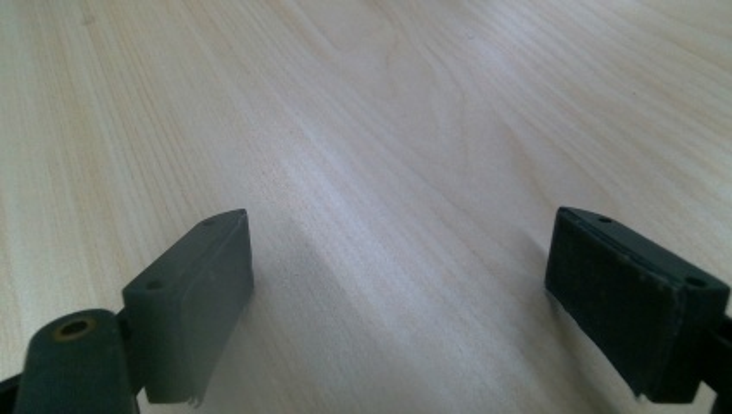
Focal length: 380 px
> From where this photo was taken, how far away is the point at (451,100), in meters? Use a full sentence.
Seen from the camera, the point at (451,100) lies at a depth of 0.176 m.
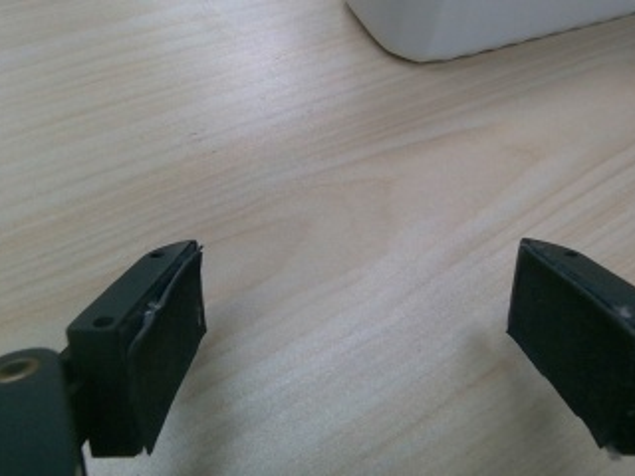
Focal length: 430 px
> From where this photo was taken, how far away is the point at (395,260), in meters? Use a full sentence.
Seen from the camera, the point at (395,260) lies at a depth of 0.123 m.
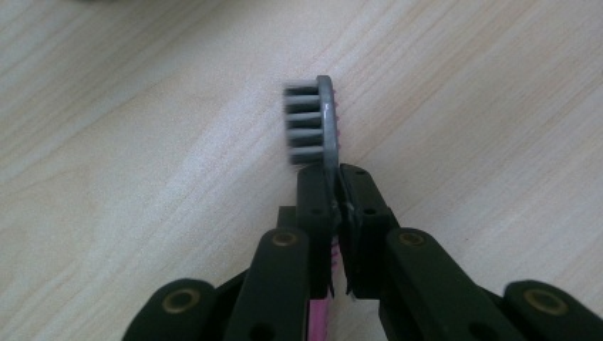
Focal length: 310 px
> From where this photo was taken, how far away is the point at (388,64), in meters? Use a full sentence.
Seen from the camera, the point at (388,64) lies at a depth of 0.115 m.
